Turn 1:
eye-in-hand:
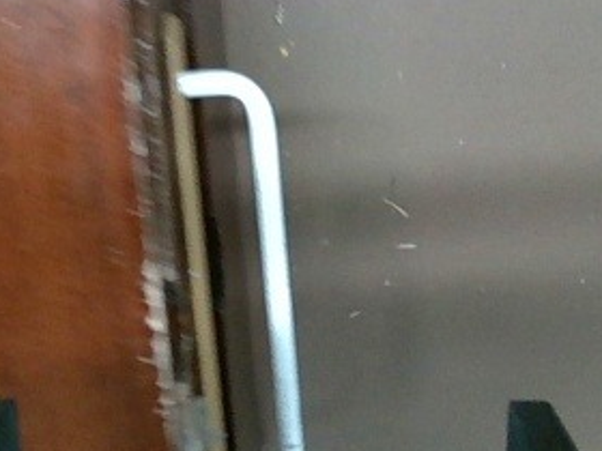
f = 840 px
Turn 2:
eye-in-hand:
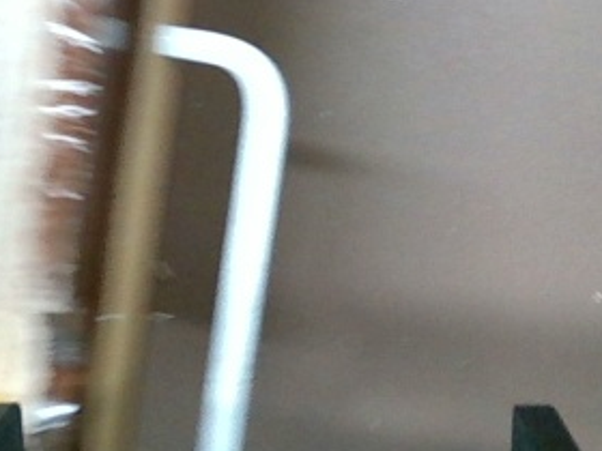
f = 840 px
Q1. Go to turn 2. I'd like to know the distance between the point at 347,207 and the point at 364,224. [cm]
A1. Best guess: 1.0 cm.

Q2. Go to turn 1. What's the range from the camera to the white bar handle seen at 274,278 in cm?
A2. Around 30.4 cm.

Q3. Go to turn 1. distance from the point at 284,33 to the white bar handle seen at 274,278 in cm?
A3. The distance is about 17.2 cm.

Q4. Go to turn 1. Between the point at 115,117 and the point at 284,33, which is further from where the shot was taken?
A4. Looks like the point at 284,33.

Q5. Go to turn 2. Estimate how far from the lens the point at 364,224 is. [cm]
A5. Looks like 34.4 cm.

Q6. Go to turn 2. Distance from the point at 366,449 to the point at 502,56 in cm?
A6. Approximately 17.1 cm.

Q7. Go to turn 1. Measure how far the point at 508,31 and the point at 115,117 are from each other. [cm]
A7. It comes to 26.2 cm.

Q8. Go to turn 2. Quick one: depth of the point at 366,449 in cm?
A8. Looks like 35.8 cm.

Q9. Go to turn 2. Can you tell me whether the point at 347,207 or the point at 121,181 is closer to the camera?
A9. The point at 121,181 is the nearer one.

